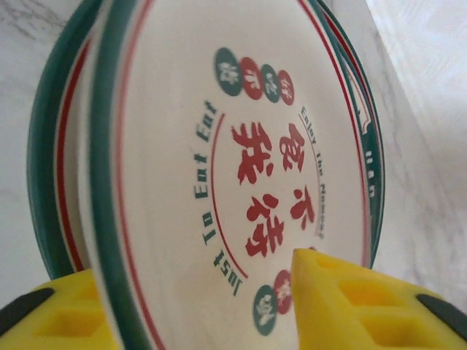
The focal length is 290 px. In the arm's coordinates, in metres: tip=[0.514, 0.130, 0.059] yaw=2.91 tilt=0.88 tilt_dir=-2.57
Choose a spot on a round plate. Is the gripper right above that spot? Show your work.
Round plate: at (52, 160)
Going straight down, the gripper lands at: (170, 243)
Gap right in the image ≈ -0.052 m
Gap up in the image ≈ 0.031 m
Image right, in the arm's axes = (cos(yaw), sin(yaw)) = (cos(2.91), sin(2.91)) = (-0.973, 0.230)
Image up, in the arm's axes = (-sin(yaw), cos(yaw)) = (-0.230, -0.973)
Move = gap right × image right + gap up × image up = -0.052 × (-0.973, 0.230) + 0.031 × (-0.230, -0.973) = (0.043, -0.042) m
Goal = tip + move = (0.514, 0.130) + (0.043, -0.042) = (0.557, 0.088) m
Length of the move = √(0.043² + (-0.042)²) = 0.060 m
Lined up (within 0.02 m)? 0.060 ≥ 0.02, so no
